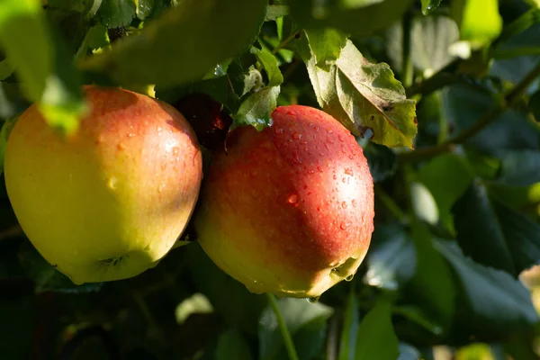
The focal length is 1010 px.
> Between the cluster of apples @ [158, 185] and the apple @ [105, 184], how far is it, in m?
0.022
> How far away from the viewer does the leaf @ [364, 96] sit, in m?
0.432
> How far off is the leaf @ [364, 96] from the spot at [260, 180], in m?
0.066
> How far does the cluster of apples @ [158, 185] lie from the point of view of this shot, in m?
0.378
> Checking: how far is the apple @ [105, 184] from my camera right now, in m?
0.365
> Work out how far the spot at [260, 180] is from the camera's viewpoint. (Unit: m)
0.398
